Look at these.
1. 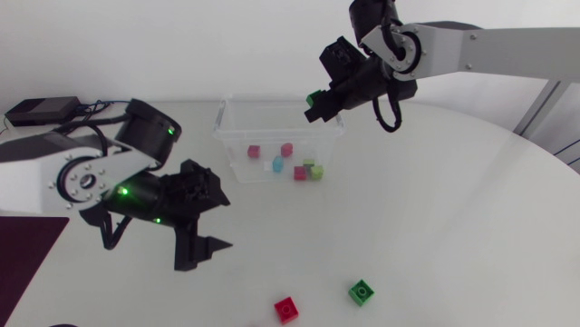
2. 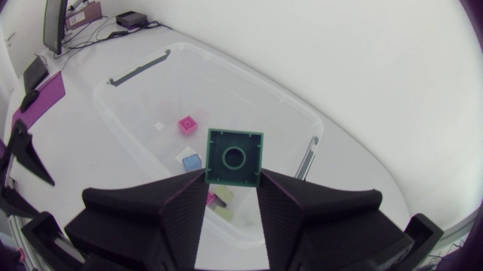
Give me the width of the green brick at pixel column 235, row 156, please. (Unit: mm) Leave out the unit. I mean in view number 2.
31

